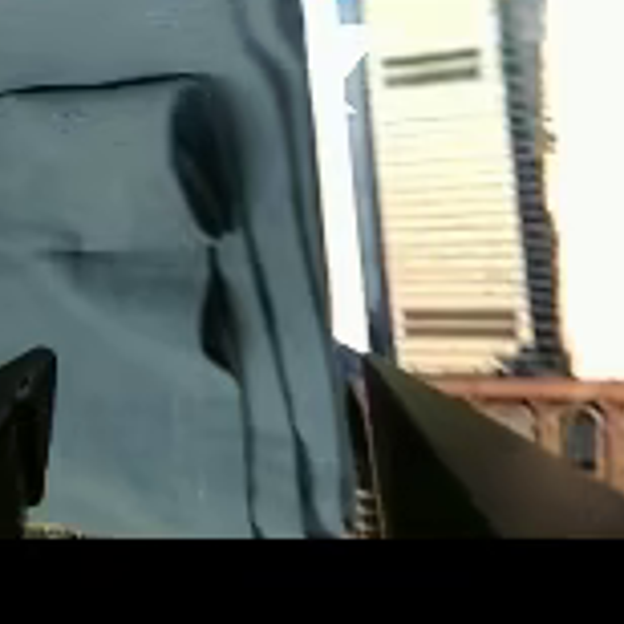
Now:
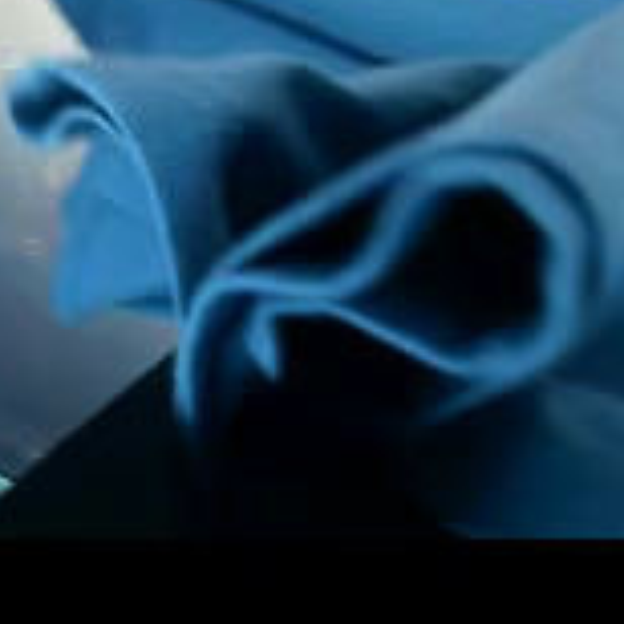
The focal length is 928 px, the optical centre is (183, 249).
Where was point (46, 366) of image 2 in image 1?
out of view
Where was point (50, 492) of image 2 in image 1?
on the gripper
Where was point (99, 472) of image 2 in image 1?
on the gripper
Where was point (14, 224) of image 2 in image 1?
out of view
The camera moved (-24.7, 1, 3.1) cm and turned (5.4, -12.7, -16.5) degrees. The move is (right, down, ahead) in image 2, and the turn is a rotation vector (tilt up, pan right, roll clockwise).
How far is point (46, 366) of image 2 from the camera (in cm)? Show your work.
Match in image 1: out of view, so can't triangulate
Estimated depth ~ 53.2 cm
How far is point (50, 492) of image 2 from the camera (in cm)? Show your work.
Match in image 1: it moves with the camera, so can't triangulate
Estimated depth ~ 11.0 cm
